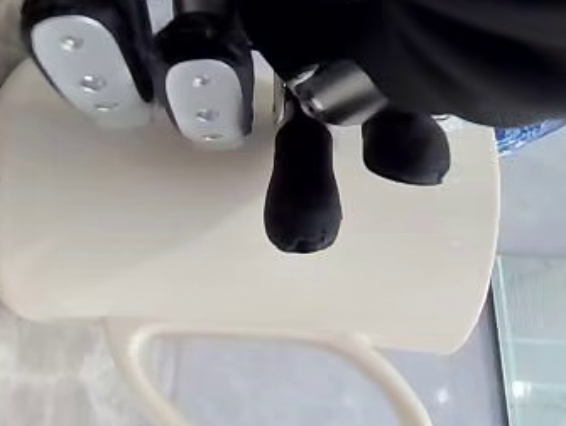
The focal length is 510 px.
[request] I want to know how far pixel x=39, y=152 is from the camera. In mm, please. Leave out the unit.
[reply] 134
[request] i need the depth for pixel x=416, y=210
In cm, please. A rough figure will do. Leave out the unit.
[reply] 13
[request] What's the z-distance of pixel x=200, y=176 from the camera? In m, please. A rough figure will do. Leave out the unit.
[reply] 0.13
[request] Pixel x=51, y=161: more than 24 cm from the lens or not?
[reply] Nope.
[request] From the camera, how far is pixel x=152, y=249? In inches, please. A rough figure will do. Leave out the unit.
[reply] 5
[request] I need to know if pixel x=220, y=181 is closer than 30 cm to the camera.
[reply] Yep.
